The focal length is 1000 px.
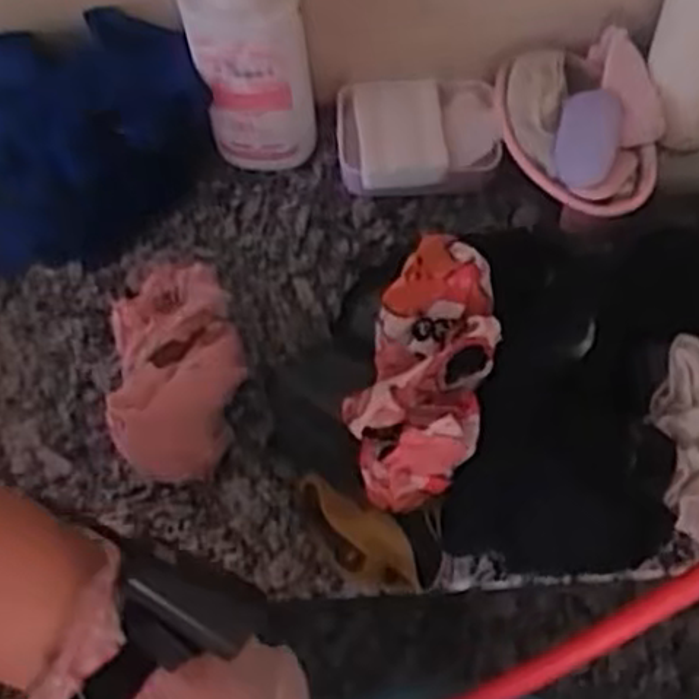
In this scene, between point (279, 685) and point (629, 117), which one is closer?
point (279, 685)

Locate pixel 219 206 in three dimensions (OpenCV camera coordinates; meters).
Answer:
(-0.100, -0.112, 0.808)

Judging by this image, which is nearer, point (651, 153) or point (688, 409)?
point (688, 409)

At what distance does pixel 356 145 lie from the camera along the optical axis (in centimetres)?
85.5

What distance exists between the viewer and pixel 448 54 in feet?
2.665

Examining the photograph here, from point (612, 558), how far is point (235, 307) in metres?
0.332

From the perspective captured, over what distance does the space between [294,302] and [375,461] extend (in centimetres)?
18.9

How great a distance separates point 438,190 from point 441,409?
0.257 m

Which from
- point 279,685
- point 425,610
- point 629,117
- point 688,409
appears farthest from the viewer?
point 425,610

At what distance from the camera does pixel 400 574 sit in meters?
0.663

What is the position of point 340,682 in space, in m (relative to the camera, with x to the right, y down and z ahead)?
(-0.006, 0.272, 0.816)

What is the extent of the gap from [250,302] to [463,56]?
265mm

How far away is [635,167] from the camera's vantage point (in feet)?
2.430

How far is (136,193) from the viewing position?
801 millimetres

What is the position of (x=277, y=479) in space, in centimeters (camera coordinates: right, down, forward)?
(-4.9, 9.2, 71.3)

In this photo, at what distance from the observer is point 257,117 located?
75.5 cm

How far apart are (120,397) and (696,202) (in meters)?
0.477

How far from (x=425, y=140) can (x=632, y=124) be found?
7.27 inches

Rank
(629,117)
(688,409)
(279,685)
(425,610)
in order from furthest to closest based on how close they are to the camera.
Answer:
1. (425,610)
2. (629,117)
3. (688,409)
4. (279,685)

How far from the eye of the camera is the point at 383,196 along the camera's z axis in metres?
0.815

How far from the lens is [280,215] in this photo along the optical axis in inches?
31.65

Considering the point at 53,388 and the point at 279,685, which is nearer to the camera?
the point at 279,685

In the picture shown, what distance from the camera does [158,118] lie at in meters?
0.743
